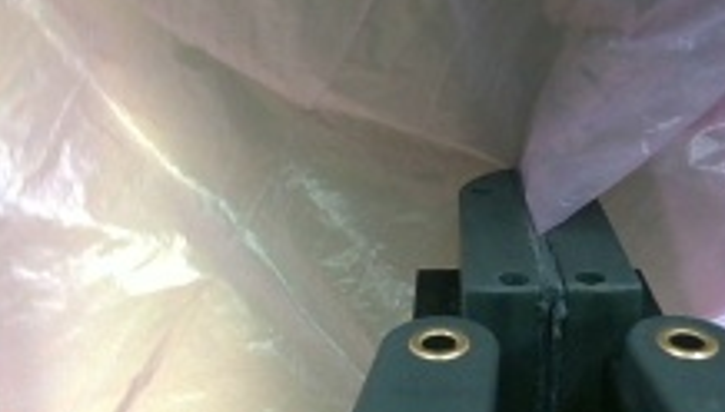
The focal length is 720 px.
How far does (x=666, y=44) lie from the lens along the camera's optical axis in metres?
0.096

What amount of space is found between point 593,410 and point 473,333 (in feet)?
0.067

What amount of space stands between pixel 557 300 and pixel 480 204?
0.025 meters

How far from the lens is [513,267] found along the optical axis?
0.086 metres

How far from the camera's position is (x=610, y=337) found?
0.266ft

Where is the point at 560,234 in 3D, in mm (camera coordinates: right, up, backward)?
(27, -4, -96)

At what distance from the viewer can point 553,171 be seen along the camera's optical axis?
4.05 inches

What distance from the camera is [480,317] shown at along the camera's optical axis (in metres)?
0.082

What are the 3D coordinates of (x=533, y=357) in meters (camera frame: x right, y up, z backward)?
(0.020, -0.018, -0.082)

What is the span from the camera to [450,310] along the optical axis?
9.4 centimetres

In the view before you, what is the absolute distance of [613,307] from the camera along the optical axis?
81 mm

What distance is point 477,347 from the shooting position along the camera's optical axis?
0.073 metres

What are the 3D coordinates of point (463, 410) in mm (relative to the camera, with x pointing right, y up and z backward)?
(9, -18, -64)

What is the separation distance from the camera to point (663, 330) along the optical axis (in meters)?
0.074
